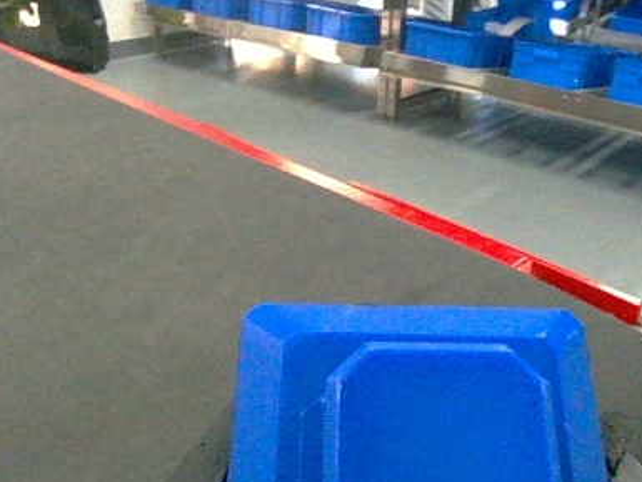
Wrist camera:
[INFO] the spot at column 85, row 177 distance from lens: 29.4in
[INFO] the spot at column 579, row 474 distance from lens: 2.8in
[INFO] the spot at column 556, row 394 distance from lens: 2.9in
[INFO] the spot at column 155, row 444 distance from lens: 15.0in
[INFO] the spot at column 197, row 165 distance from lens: 30.6in
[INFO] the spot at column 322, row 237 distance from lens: 24.4in
